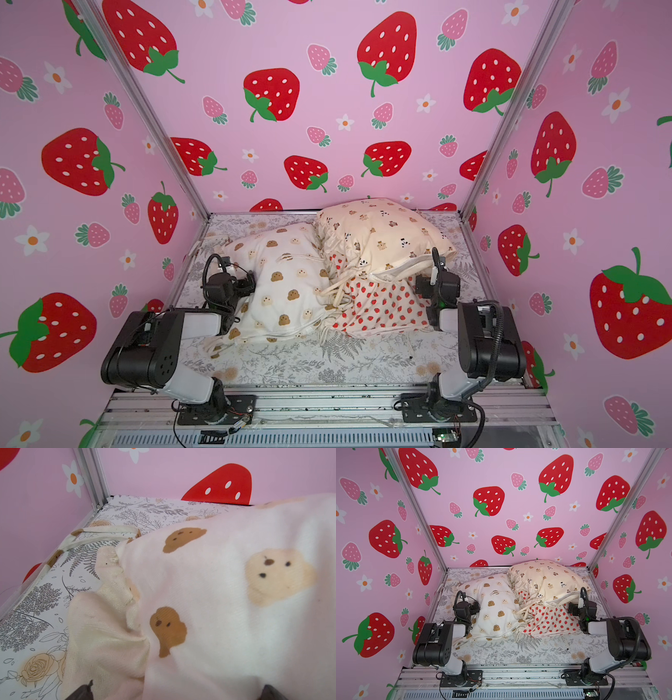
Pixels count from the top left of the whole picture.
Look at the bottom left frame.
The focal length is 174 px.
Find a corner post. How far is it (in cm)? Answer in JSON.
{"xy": [88, 466], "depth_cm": 36.0}
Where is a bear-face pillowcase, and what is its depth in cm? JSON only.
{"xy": [258, 606], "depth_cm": 9.7}
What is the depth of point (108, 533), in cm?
29.9
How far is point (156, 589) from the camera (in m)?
0.144
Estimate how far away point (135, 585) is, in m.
0.169
